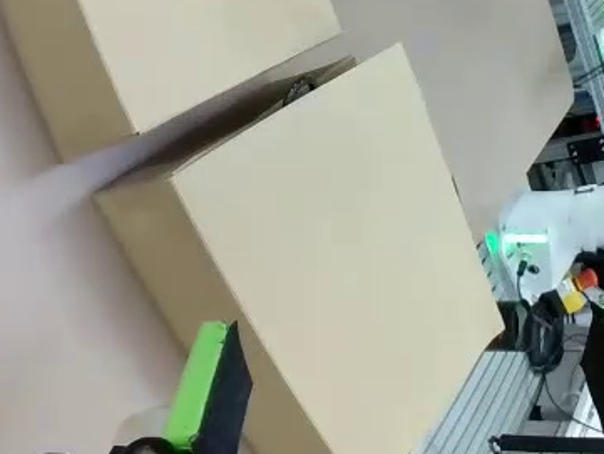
**Need the farther of the spot at pixel 126,61 and the spot at pixel 422,320 from the camera.**
the spot at pixel 422,320

**How far do you reckon the spot at pixel 186,260 is from the spot at pixel 422,320? Roughly is fine. Don't use digits.**
eighteen centimetres

**Would you say the spot at pixel 494,183 or the spot at pixel 186,260 is farther from the camera?**
the spot at pixel 494,183

